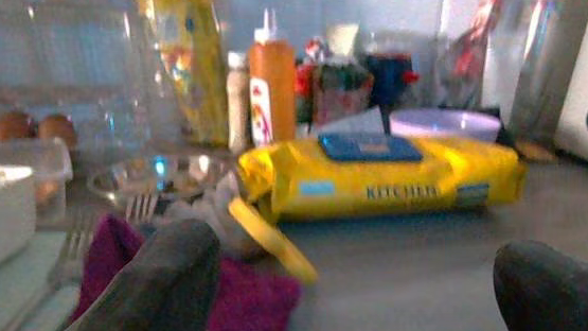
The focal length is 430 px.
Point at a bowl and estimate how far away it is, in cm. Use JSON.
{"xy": [179, 177], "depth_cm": 44.8}
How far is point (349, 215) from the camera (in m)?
0.358
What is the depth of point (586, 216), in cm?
40.6
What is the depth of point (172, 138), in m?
0.589
